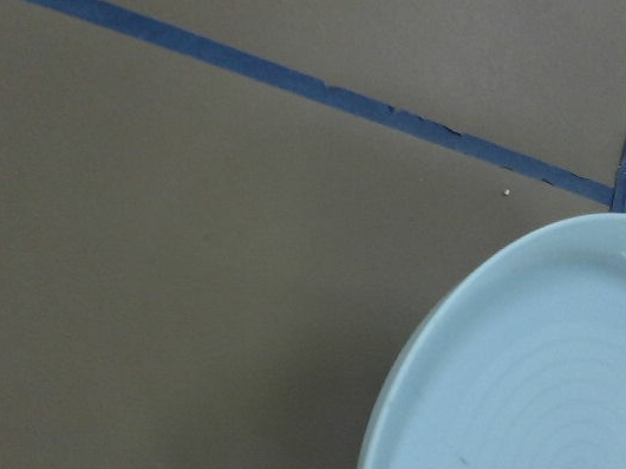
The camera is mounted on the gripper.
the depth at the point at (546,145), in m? about 0.273 metres
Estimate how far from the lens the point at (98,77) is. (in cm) about 20.9 centimetres
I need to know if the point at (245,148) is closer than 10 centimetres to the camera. no
